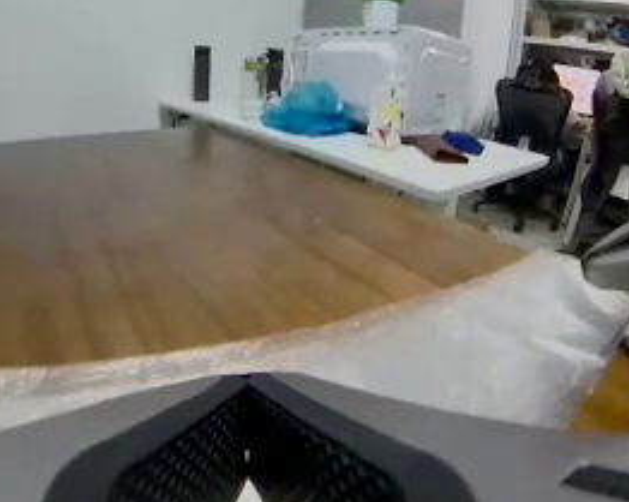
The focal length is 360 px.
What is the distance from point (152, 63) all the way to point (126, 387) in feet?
4.218

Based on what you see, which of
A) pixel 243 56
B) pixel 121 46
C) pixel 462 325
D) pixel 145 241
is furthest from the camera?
pixel 243 56

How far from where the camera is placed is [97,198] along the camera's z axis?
1.256ft

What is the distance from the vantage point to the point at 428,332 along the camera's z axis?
257mm

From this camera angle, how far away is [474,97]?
8.797 ft

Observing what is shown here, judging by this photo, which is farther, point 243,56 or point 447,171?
point 243,56

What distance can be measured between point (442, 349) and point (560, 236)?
2.699 meters

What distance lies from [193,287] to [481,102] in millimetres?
3192

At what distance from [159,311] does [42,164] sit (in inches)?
17.41

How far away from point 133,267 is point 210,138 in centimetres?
55.1

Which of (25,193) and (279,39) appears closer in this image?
(25,193)

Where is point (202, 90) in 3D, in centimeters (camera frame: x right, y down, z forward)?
(-40.6, -60.7, 122.5)

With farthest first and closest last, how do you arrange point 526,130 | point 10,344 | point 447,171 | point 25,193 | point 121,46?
1. point 526,130
2. point 121,46
3. point 447,171
4. point 25,193
5. point 10,344

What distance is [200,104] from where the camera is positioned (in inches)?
45.09

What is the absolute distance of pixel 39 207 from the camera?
333 mm

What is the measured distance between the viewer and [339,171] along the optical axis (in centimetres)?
60.3

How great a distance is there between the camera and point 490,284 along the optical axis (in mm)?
323

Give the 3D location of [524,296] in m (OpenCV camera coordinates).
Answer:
(0.185, 0.043, 0.313)

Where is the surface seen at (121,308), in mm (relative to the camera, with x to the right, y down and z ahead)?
(-130, 43, 226)

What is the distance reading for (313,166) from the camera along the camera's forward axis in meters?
0.613

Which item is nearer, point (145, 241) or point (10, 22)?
point (145, 241)

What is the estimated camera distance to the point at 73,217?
0.329 meters

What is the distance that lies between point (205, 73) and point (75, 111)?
1.645ft
